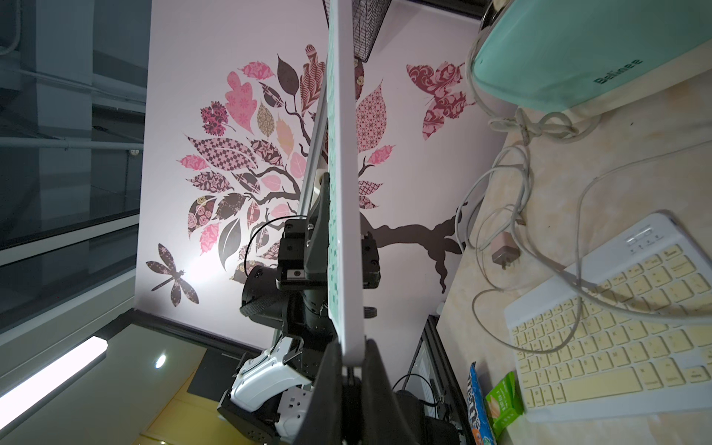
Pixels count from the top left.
Operator: Quick one: the spot at pixel [508, 343] or the spot at pixel [55, 382], which is farther out from the camera?
Robot: The spot at pixel [55, 382].
Operator: Quick one: the spot at pixel [217, 226] or the spot at pixel [478, 100], which is farther out from the camera?
Robot: The spot at pixel [217, 226].
Operator: Quick one: the spot at pixel [223, 319] or the spot at pixel [450, 194], which is farther out from the camera?
Robot: The spot at pixel [223, 319].
